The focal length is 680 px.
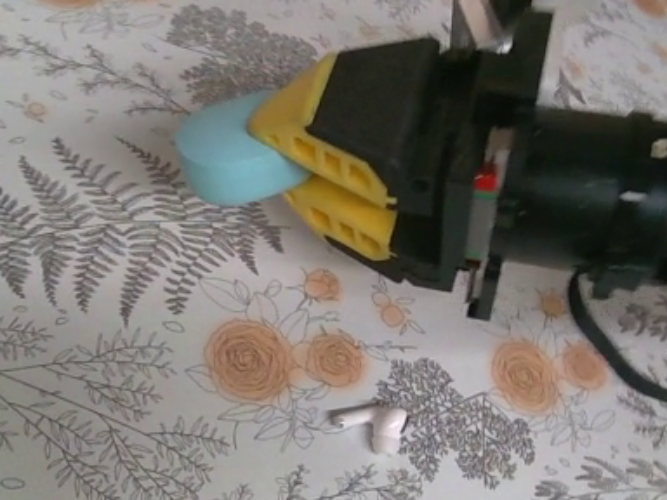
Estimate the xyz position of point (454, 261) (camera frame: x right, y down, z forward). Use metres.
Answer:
(0.043, 0.005, 0.245)

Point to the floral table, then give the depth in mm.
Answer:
[9, 315], 269 mm

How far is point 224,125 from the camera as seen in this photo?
271mm

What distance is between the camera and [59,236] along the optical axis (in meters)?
0.296

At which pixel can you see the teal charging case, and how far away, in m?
(230, 157), 0.260 m

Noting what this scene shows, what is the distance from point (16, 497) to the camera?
0.233 m

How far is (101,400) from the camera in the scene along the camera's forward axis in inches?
10.39

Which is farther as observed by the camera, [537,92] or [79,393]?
[79,393]

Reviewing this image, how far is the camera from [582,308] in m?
0.381

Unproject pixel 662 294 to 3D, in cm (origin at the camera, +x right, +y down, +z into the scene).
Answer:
(20.5, 2.8, 42.7)

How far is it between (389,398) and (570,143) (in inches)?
5.74

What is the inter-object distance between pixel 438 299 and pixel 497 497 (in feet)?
0.340

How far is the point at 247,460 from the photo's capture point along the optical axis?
272 mm

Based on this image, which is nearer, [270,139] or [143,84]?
[270,139]

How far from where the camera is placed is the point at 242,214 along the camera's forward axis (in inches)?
13.36

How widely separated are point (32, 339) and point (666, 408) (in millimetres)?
330

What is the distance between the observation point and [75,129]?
13.01 inches

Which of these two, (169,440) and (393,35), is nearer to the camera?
(169,440)

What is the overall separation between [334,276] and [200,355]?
0.272ft
